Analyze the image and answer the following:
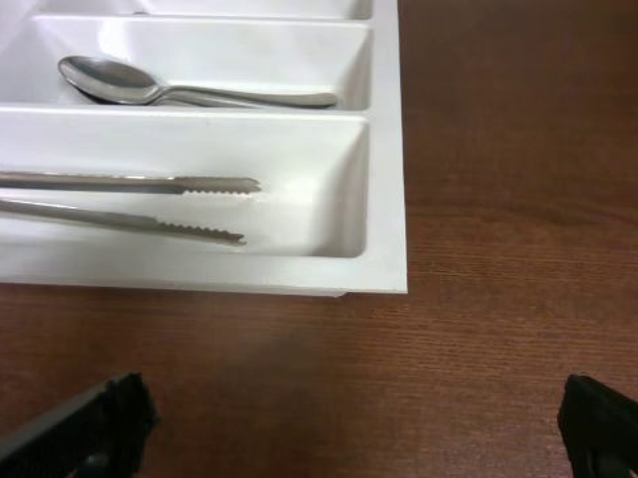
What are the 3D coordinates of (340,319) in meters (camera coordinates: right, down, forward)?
(0.012, 0.041, 0.221)

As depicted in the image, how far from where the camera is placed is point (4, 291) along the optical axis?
24.1 centimetres

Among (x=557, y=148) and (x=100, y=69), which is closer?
(x=557, y=148)

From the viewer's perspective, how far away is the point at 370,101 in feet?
0.80

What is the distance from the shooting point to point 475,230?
0.817 feet

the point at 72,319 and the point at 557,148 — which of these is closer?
the point at 72,319

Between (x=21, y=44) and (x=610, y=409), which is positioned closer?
(x=610, y=409)

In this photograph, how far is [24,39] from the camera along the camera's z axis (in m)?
0.31

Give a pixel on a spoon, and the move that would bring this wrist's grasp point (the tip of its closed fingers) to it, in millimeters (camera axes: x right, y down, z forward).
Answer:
(182,93), offset (-105, -140, 225)

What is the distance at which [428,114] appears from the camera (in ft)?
1.02

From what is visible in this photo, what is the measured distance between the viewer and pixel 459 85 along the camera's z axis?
0.33 metres

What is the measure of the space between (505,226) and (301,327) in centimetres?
13.5

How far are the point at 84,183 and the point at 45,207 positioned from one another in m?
0.03

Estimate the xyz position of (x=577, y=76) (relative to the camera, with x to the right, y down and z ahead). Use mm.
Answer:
(212, -133, 335)

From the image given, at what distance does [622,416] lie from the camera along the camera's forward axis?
2.75 inches

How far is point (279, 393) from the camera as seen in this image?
20.1 cm

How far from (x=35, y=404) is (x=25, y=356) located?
27 millimetres

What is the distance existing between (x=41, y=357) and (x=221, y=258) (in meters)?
0.11
